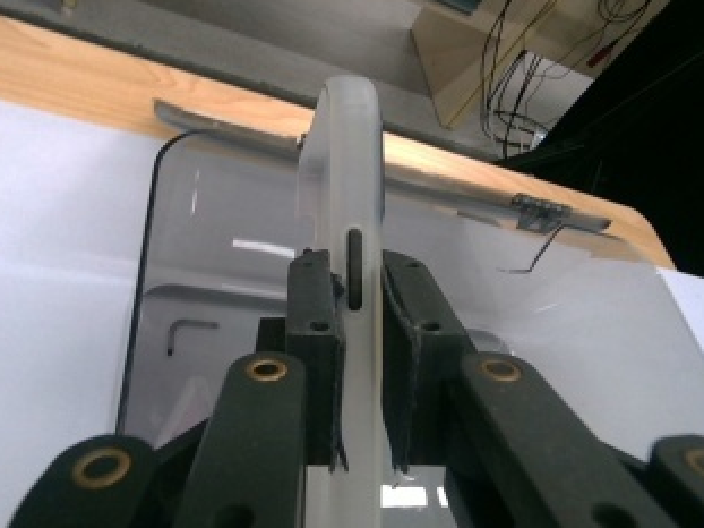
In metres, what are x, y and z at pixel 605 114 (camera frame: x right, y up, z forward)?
(0.638, 0.379, 1.309)

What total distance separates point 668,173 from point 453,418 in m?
1.499

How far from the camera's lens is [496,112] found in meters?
1.795

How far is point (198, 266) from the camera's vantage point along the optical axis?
237 millimetres

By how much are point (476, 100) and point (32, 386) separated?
164.7 centimetres

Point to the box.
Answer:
[161, 207]

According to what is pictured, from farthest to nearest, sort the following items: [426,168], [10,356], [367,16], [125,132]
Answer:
[367,16], [426,168], [125,132], [10,356]

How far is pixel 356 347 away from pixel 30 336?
0.163 m

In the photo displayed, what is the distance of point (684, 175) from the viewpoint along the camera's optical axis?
50.90 inches

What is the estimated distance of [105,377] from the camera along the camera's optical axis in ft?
0.635

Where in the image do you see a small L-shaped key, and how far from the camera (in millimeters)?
[195,325], 225 millimeters

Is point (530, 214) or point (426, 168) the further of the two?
point (426, 168)

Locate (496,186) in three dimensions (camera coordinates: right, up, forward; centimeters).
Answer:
(12.6, 6.8, 44.8)

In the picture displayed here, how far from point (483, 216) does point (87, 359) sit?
181mm

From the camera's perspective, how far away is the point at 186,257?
0.757 feet

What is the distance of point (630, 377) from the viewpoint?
0.805 feet

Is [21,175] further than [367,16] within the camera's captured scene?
No

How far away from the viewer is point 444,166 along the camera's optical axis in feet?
1.404

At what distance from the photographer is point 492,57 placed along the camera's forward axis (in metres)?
1.475
